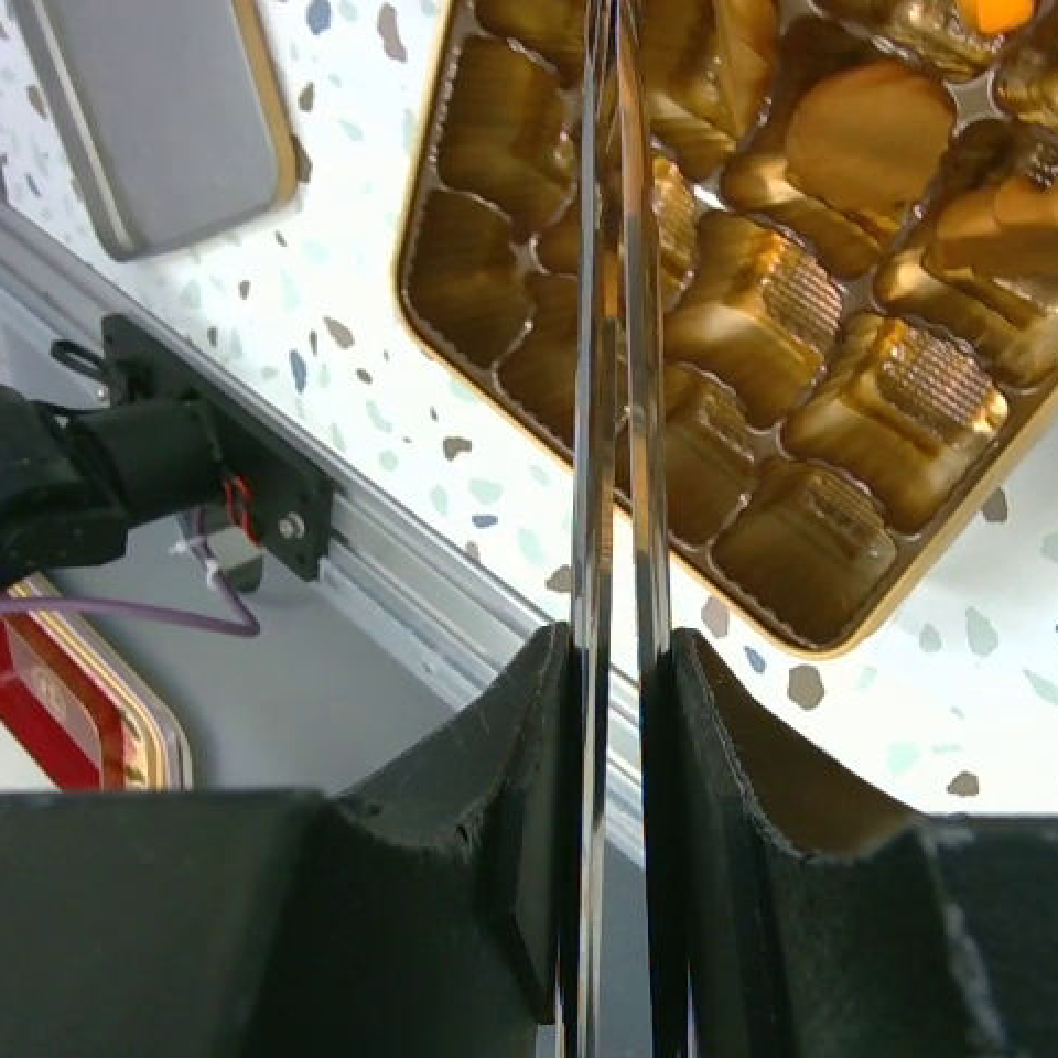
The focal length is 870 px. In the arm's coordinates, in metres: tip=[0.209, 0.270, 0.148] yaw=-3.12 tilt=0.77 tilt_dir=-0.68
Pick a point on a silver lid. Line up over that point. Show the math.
Silver lid: pixel (153, 100)
Spot straight below the gripper: (844, 497)
Error right in the image ≈ -0.376 m
Error up in the image ≈ 0.107 m
Image right, in the arm's axes = (cos(yaw), sin(yaw)) = (cos(-3.12), sin(-3.12)) = (-1.000, -0.022)
Image up, in the arm's axes = (-sin(yaw), cos(yaw)) = (0.022, -1.000)
Move = error right × image right + error up × image up = -0.376 × (-1.000, -0.022) + 0.107 × (0.022, -1.000) = (0.378, -0.099) m
New position = tip + move = (0.209, 0.270) + (0.378, -0.099) = (0.587, 0.171) m
Distance to move = √(0.378² + (-0.099)²) = 0.391 m
Lined up before moving (within 0.02 m)? 0.391 ≥ 0.02, so no
